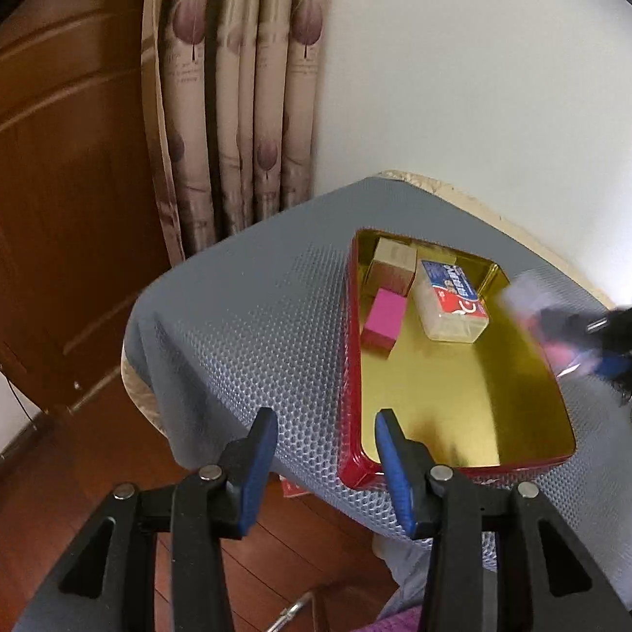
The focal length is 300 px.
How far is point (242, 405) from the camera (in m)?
0.245
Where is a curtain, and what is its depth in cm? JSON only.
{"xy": [233, 122], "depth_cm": 53.4}
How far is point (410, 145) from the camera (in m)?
0.594
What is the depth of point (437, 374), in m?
0.262
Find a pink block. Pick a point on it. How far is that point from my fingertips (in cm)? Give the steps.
Where the fingertips would meet: at (325, 412), depth: about 13.1 cm
Pink block: at (384, 319), depth: about 27.3 cm
Ahead = object depth - fingertip depth = 27.3 - 13.1 = 14.2 cm
Right of the fingertips: about 5.4 cm
Down from the fingertips: about -4.8 cm
Distance = sqrt(ahead^2 + right^2 + down^2) = sqrt(14.2^2 + 5.4^2 + (-4.8)^2) = 15.9 cm
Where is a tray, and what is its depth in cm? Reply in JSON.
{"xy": [452, 389], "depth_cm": 25.4}
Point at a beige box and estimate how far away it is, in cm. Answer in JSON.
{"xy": [394, 263], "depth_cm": 28.8}
